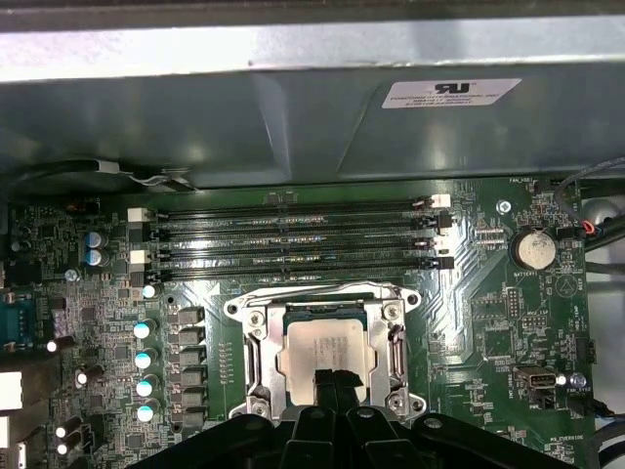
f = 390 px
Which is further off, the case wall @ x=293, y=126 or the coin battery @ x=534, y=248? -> The coin battery
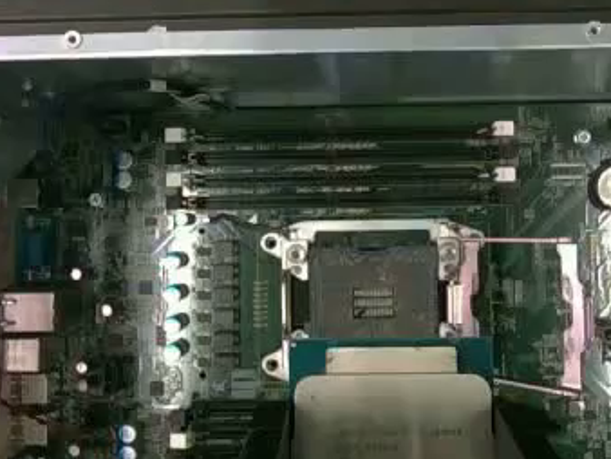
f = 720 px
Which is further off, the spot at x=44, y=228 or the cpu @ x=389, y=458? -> The spot at x=44, y=228
